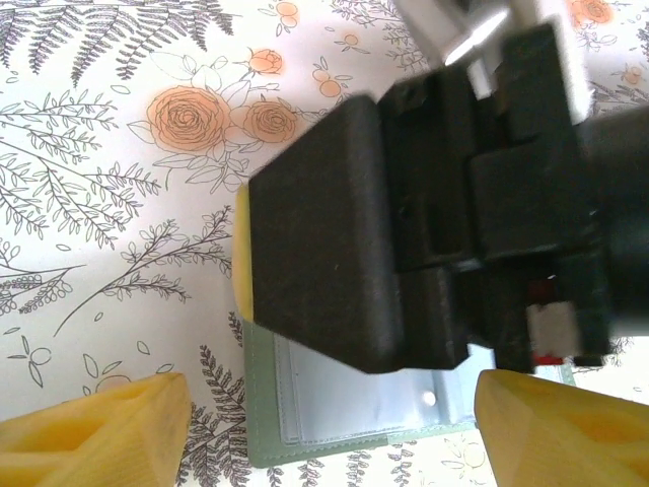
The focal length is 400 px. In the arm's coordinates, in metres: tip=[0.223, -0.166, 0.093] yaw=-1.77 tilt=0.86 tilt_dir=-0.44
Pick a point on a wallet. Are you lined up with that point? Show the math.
Wallet: pixel (314, 406)
Where the gripper would land if lowered straight down: (335, 388)
Gap right in the image ≈ 0.013 m (measured parallel to the ground, though from here the point appears left of the landing spot)
Gap up in the image ≈ -0.004 m
Image right, in the arm's axes = (cos(yaw), sin(yaw)) = (cos(-1.77), sin(-1.77)) = (-0.198, -0.980)
Image up, in the arm's axes = (-sin(yaw), cos(yaw)) = (0.980, -0.198)
Move = gap right * image right + gap up * image up = 0.013 * (-0.198, -0.980) + (-0.004) * (0.980, -0.198) = (-0.006, -0.012) m
New position = tip + move = (0.223, -0.166) + (-0.006, -0.012) = (0.217, -0.178) m
Length of the move = sqrt((-0.006)^2 + (-0.012)^2) = 0.013 m
Lined up (within 0.02 m)? 0.013 < 0.02, so yes
